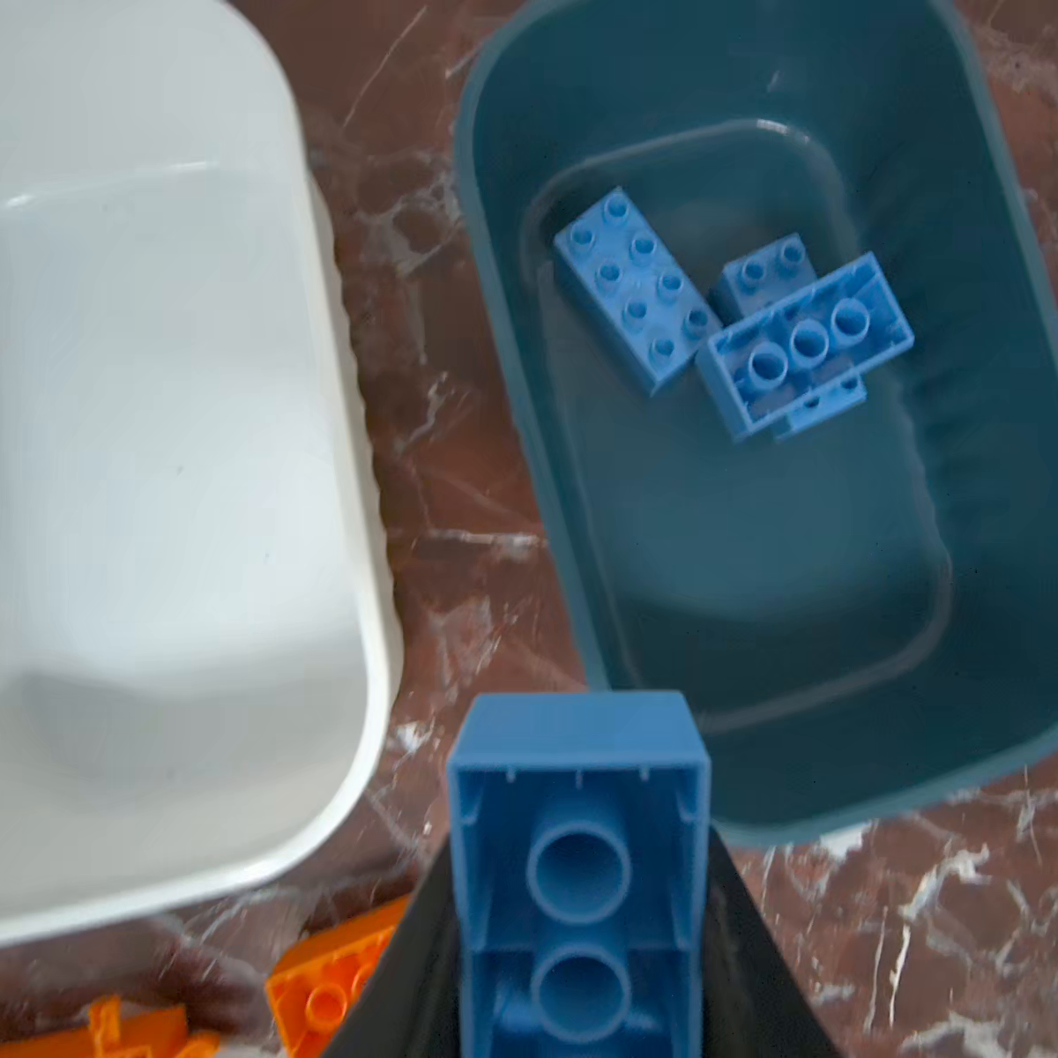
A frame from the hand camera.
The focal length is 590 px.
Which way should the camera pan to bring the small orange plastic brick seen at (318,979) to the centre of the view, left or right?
left

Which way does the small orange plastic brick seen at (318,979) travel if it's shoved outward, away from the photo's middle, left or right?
left

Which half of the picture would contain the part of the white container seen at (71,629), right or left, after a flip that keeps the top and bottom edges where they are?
right

